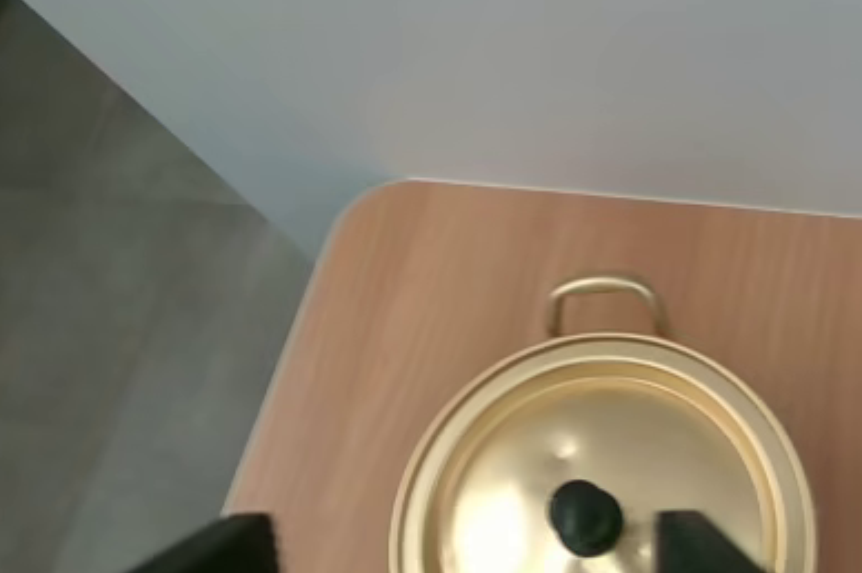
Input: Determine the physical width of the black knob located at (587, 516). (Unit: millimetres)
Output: Maybe 28 millimetres.
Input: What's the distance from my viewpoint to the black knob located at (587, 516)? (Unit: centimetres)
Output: Approximately 32.3 centimetres.
